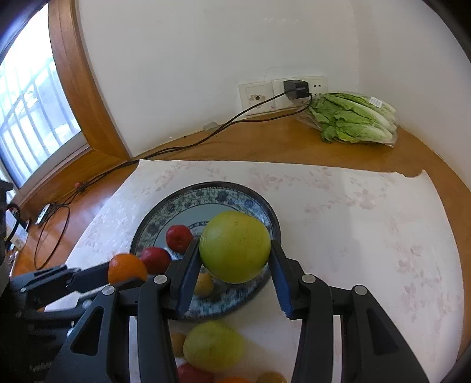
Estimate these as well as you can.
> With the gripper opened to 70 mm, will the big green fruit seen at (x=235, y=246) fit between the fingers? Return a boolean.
true
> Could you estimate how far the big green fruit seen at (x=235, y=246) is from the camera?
96 mm
